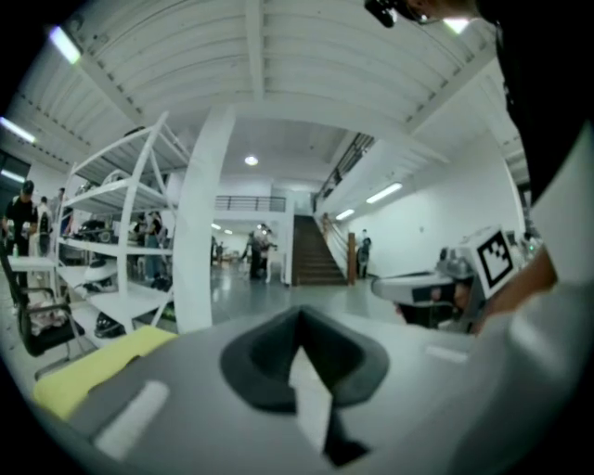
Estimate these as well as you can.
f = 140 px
| depth excess of pixel x=376, y=224 over pixel x=202, y=239 (metres) | 3.12 |
| distant one of pixel x=410, y=156, pixel x=361, y=211 | pixel x=361, y=211 |
| range pixel x=361, y=211 to pixel x=269, y=130 (metres) | 4.66 |
